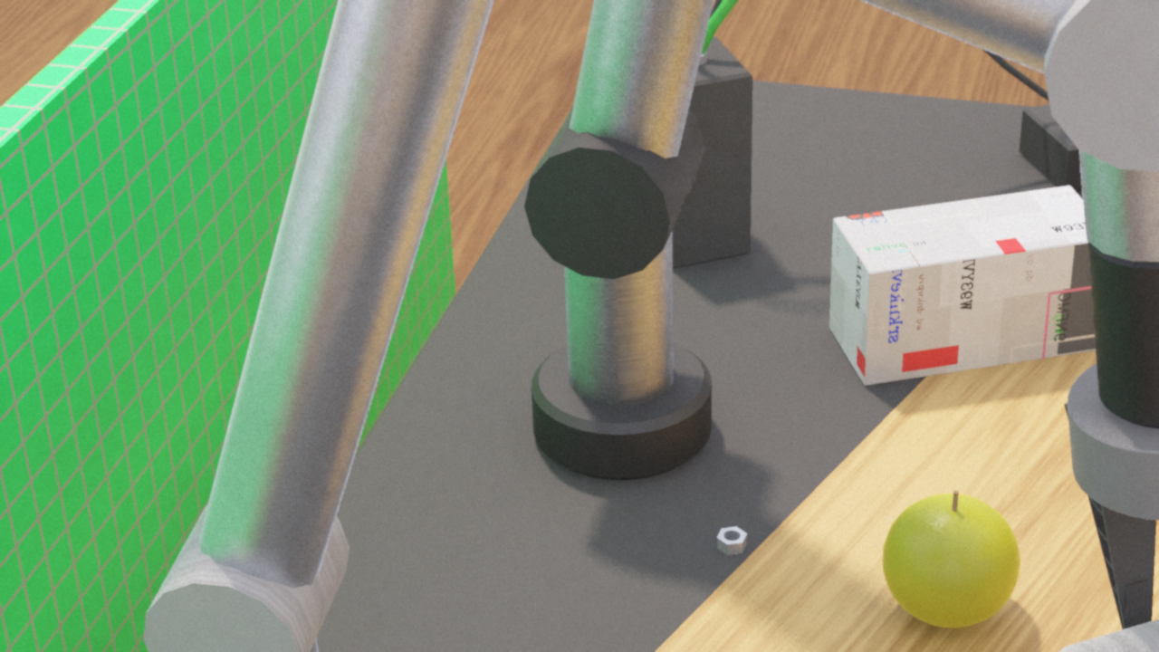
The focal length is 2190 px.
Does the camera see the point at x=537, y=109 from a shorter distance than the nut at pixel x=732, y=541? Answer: no
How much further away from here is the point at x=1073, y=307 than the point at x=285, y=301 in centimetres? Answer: 40.3 cm
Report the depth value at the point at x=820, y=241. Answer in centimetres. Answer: 131.5 cm
